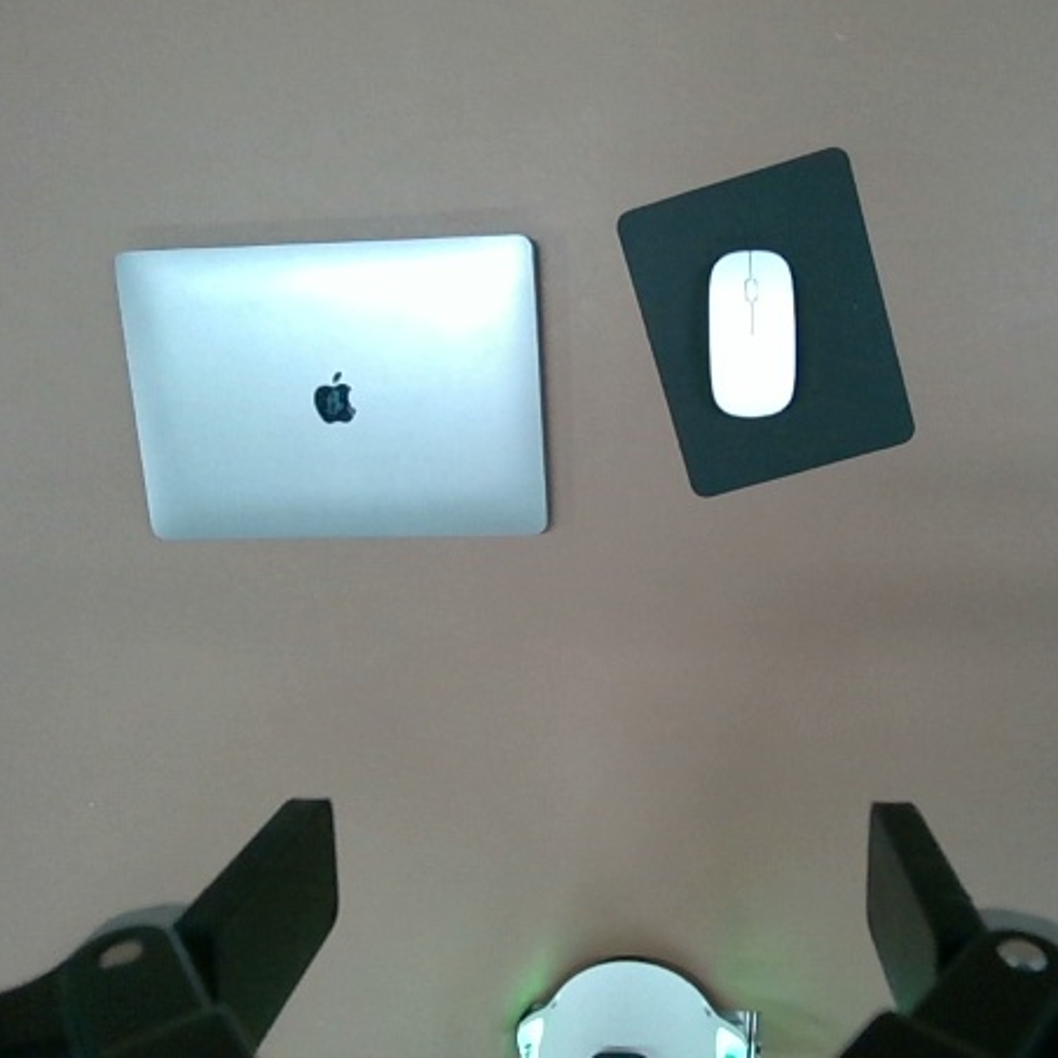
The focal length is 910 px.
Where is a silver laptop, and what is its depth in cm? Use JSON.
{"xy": [331, 389], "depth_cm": 65.2}
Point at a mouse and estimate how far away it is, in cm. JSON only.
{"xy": [752, 298], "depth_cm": 61.1}
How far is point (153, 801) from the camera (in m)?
0.734
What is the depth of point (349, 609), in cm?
69.3
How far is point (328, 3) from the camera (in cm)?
61.1
